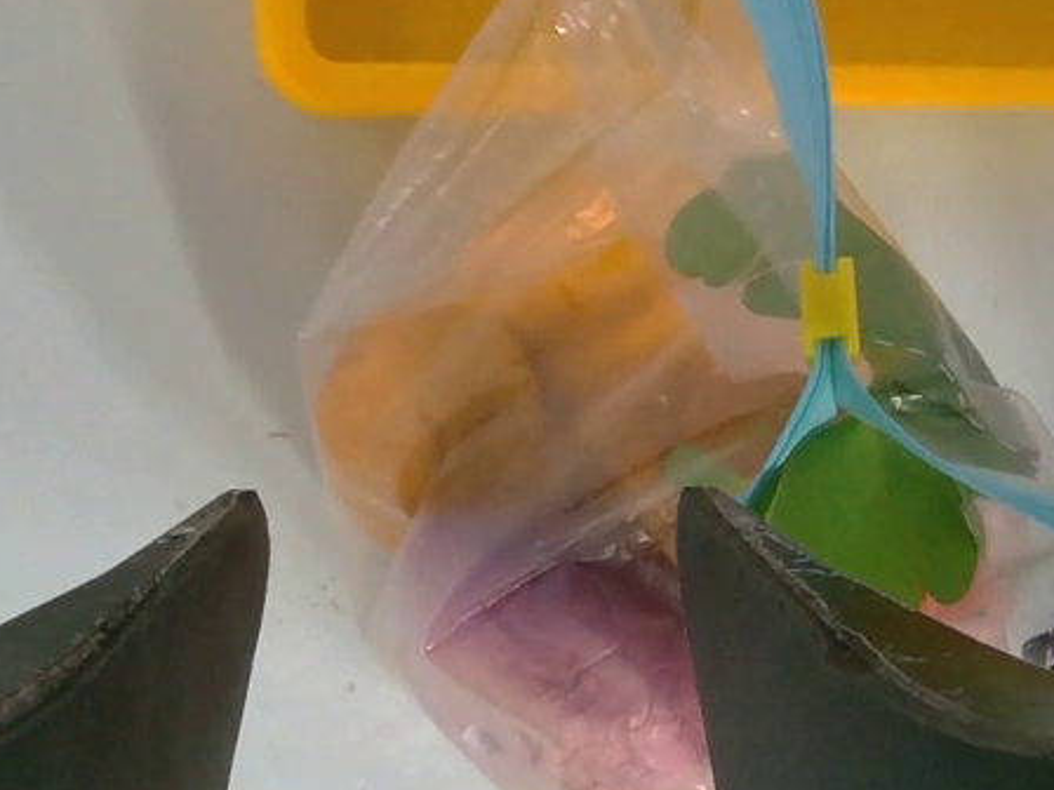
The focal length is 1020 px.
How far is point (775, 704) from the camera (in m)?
0.10
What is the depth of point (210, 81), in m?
0.30
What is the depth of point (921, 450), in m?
0.15
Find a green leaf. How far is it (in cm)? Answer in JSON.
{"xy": [869, 506], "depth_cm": 15.5}
